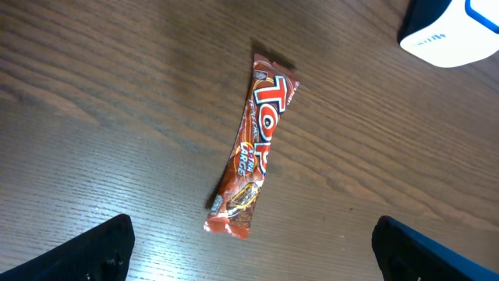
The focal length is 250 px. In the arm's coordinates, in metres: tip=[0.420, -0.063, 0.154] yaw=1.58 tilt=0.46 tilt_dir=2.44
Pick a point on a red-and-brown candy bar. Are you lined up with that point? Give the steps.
Red-and-brown candy bar: at (274, 85)
Going straight down, the gripper lands at: (199, 158)
Offset right in the image ≈ 0.062 m
Offset up in the image ≈ 0.068 m
Image right, in the arm's axes = (cos(yaw), sin(yaw)) = (cos(1.58), sin(1.58)) = (-0.009, 1.000)
Image up, in the arm's axes = (-sin(yaw), cos(yaw)) = (-1.000, -0.009)
Move = offset right × image right + offset up × image up = 0.062 × (-0.009, 1.000) + 0.068 × (-1.000, -0.009) = (-0.069, 0.061) m
Goal = tip + move = (0.420, -0.063) + (-0.069, 0.061) = (0.351, -0.002) m
Distance to move = √((-0.069)² + 0.061²) = 0.092 m
Lined up (within 0.02 m)? 0.092 ≥ 0.02, so no
